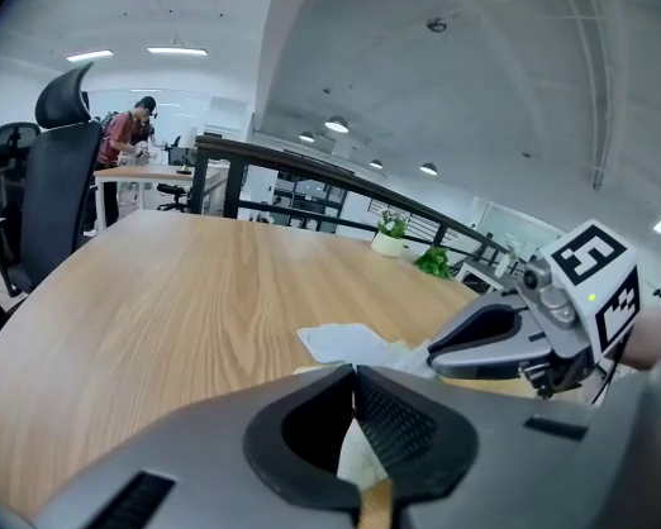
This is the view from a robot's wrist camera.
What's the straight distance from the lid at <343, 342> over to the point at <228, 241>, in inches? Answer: 16.1 in
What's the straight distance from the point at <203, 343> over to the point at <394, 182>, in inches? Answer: 277.8 in
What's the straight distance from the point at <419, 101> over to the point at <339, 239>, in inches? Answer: 172.5 in
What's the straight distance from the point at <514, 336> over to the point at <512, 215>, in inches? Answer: 263.3 in
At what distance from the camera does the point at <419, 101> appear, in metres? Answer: 3.028 m
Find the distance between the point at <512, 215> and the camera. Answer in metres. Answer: 4.120 m
